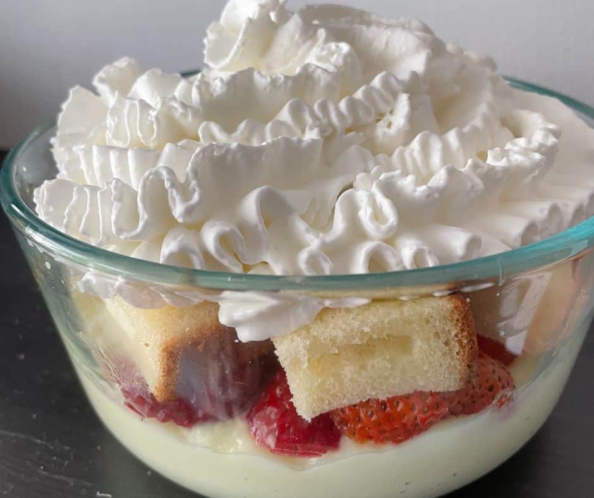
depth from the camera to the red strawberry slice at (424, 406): 0.23m
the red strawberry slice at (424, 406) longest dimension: 0.04m
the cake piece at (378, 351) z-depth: 0.23m
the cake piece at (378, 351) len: 0.04m
